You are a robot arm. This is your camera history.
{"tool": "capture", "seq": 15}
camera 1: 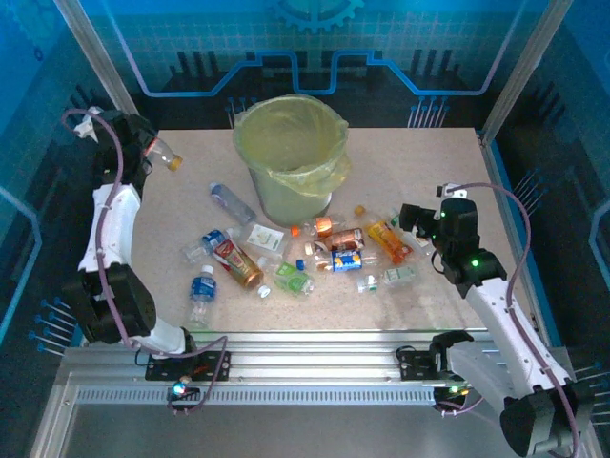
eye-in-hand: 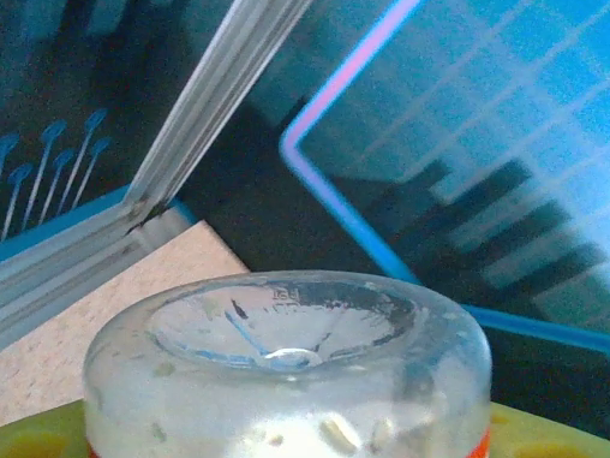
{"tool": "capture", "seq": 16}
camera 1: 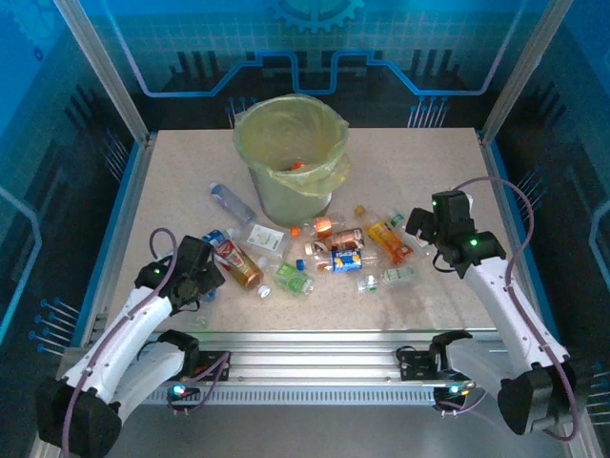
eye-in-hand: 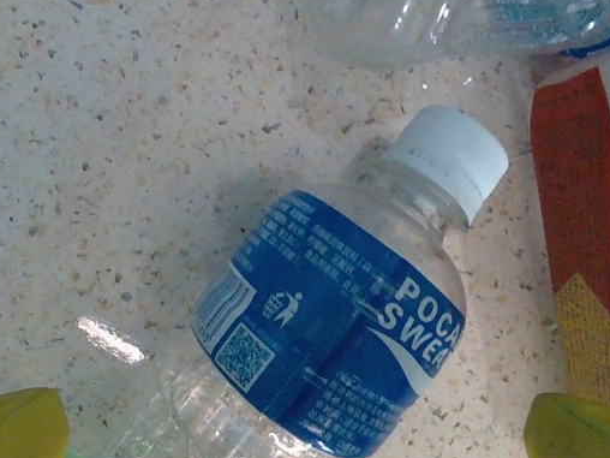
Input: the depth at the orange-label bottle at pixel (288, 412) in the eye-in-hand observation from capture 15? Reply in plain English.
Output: The depth is 5.1 centimetres.
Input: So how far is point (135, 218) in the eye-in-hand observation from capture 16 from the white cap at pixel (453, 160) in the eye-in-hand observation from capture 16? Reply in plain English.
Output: Around 10.3 centimetres.
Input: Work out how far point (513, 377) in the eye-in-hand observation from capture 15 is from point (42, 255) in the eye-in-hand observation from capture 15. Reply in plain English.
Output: roughly 45.0 centimetres
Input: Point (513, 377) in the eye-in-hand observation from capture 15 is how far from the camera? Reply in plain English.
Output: 43.8 centimetres from the camera.
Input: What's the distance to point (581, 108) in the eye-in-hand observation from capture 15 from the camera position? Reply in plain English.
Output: I'd estimate 32.7 centimetres.
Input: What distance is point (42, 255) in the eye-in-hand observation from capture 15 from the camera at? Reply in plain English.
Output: The depth is 41.7 centimetres.
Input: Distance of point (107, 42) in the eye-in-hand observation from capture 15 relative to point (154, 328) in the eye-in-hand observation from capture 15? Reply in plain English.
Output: That's roughly 27.0 centimetres.
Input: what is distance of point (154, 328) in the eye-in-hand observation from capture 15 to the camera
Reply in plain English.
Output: 7.6 centimetres or so.
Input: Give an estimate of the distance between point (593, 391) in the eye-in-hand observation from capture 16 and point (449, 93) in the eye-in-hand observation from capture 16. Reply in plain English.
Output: It comes to 10.7 centimetres.
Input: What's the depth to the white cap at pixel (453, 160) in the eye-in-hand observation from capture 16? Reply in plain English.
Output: 12.6 centimetres or so.
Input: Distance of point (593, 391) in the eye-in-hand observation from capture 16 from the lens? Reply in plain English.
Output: Its depth is about 14.6 centimetres.
